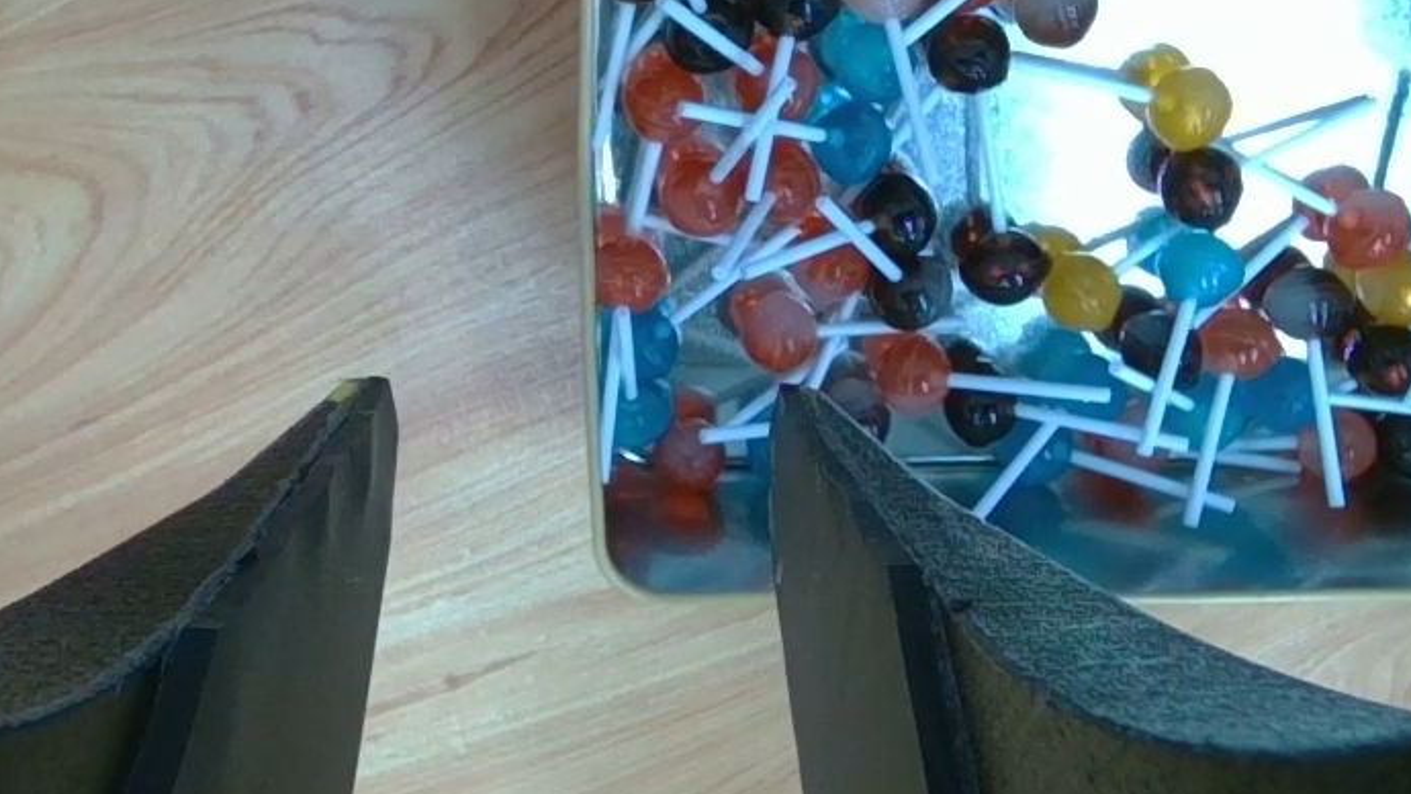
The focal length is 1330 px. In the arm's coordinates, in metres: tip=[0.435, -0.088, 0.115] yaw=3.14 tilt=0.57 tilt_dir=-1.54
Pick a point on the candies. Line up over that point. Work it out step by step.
Candies: at (1074, 267)
Going straight down, the gripper lands at: (598, 205)
Gap right in the image ≈ 0.087 m
Gap up in the image ≈ -0.013 m
Image right, in the arm's axes = (cos(yaw), sin(yaw)) = (cos(3.14), sin(3.14)) = (-1.000, 0.002)
Image up, in the arm's axes = (-sin(yaw), cos(yaw)) = (-0.002, -1.000)
Move = gap right × image right + gap up × image up = 0.087 × (-1.000, 0.002) + (-0.013) × (-0.002, -1.000) = (-0.087, 0.013) m
Target = tip + move = (0.435, -0.088) + (-0.087, 0.013) = (0.348, -0.075) m
Distance to move = √((-0.087)² + 0.013²) = 0.088 m
Lined up before moving (within 0.02 m)? 0.088 ≥ 0.02, so no
